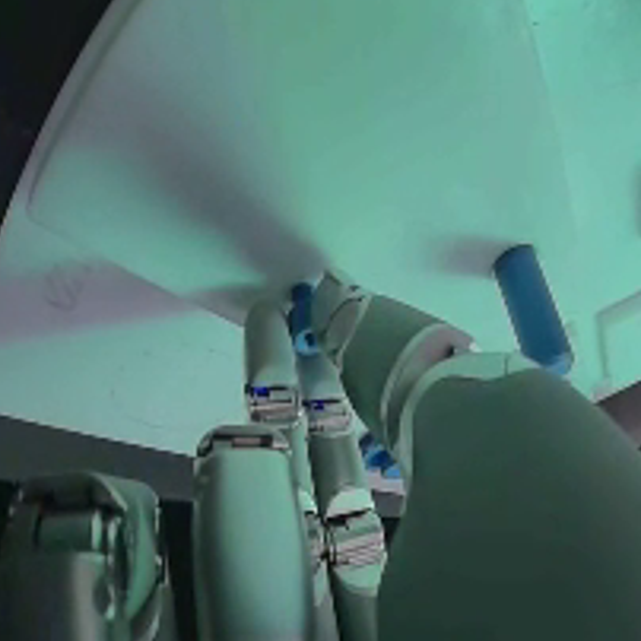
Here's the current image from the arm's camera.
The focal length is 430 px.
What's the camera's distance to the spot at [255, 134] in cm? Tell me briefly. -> Roughly 10.1 centimeters from the viewpoint.
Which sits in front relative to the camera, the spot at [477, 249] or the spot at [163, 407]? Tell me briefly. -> Going with the spot at [477, 249].
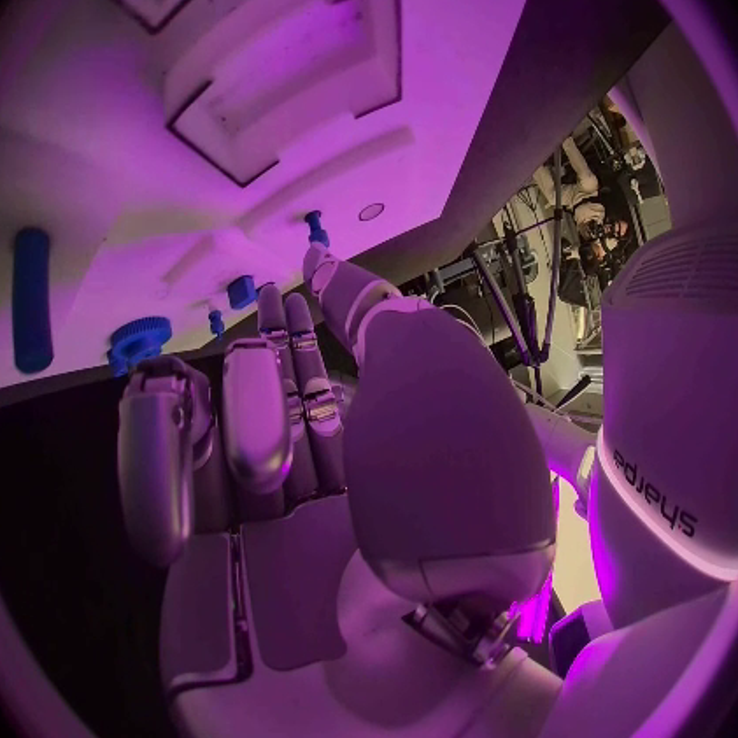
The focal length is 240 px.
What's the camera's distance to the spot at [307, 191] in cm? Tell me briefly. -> Roughly 11.7 centimeters from the viewpoint.
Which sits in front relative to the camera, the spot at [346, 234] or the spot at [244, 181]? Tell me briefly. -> Going with the spot at [244, 181].
